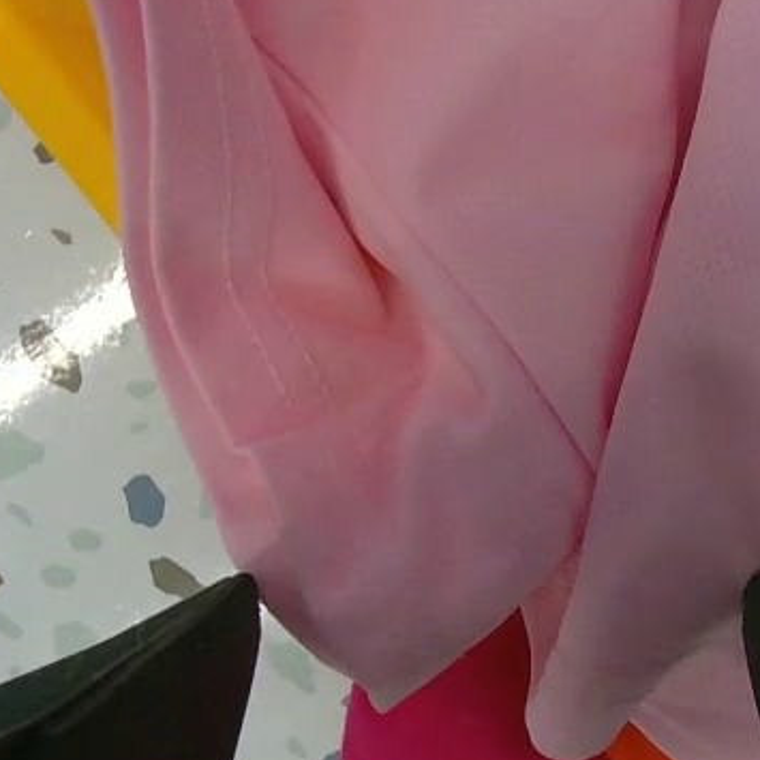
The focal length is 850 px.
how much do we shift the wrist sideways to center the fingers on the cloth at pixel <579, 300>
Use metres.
0.012m right
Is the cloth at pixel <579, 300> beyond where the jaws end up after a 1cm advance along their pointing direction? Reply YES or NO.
YES
